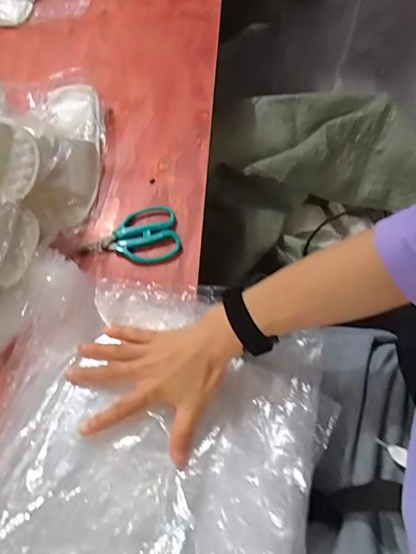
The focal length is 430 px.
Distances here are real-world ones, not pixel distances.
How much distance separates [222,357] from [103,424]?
0.143 m

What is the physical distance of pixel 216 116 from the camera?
820mm

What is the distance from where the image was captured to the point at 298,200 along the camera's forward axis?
0.870m

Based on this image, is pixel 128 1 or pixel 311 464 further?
pixel 128 1

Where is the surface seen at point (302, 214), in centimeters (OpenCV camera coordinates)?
(20.3, -13.6, 92.9)

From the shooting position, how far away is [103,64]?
2.370ft

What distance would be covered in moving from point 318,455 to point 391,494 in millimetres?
63

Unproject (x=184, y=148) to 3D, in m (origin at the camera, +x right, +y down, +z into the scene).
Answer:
(-0.036, -0.195, 0.635)

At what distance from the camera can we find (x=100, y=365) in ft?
1.564

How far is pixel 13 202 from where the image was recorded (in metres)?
0.472

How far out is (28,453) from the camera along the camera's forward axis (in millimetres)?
429

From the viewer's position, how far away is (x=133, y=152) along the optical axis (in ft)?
2.097

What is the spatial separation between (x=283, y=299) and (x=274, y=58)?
1.313m

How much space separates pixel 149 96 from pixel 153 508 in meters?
0.589

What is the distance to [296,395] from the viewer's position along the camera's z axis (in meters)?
0.425

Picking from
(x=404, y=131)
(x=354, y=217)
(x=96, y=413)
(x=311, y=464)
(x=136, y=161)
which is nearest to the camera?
(x=311, y=464)

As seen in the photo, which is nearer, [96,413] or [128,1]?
[96,413]

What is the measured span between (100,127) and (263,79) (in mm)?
1057

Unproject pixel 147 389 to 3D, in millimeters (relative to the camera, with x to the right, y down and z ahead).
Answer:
(-63, 113, 448)

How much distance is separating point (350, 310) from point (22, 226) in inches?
14.94

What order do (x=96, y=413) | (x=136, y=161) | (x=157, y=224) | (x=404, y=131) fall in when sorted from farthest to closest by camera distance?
(x=404, y=131), (x=136, y=161), (x=157, y=224), (x=96, y=413)

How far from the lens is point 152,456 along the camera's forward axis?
0.444m

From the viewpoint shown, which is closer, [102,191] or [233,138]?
[102,191]
